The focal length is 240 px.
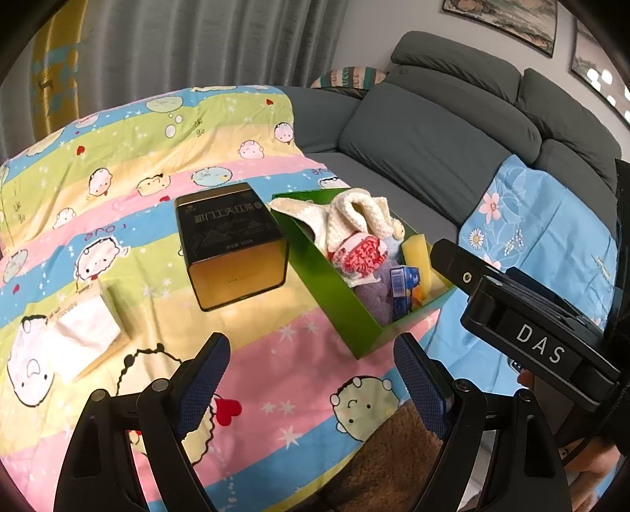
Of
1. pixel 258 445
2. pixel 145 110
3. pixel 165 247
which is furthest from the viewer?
pixel 145 110

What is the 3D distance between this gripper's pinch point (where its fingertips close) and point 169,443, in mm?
94

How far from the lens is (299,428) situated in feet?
0.703

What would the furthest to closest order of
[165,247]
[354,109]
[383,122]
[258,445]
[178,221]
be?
[354,109]
[383,122]
[165,247]
[178,221]
[258,445]

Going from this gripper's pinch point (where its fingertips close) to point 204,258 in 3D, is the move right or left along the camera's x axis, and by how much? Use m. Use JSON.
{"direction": "left", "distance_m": 0.112}

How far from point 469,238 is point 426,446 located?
1.944ft

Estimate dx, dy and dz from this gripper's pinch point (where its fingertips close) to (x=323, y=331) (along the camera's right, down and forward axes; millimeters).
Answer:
(14, 43, 170)

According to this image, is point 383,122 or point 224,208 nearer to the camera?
point 224,208

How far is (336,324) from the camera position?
0.980ft

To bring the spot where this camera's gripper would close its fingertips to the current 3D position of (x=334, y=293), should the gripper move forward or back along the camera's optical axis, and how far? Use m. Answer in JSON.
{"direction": "forward", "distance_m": 0.156}

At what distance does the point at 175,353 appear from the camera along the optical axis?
0.245 metres

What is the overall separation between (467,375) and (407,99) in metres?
0.881

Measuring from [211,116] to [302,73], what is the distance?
866 millimetres

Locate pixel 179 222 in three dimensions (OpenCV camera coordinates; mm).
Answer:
(-167, -59, 269)

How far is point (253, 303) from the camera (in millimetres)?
317

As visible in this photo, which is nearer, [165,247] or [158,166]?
[165,247]

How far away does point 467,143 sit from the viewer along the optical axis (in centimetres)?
58.9

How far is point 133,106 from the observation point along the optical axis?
416 millimetres

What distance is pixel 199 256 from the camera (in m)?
0.237

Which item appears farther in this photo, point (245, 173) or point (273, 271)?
point (245, 173)

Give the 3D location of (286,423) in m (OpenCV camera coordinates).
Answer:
(-0.027, 0.161, 0.216)

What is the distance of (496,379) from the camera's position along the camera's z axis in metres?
0.310

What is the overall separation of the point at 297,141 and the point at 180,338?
711mm

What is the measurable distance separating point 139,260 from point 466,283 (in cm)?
42.0

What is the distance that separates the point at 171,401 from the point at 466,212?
77.0 centimetres

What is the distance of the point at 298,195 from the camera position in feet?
1.307

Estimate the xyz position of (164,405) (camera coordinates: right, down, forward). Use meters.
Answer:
(-0.050, 0.046, 0.061)
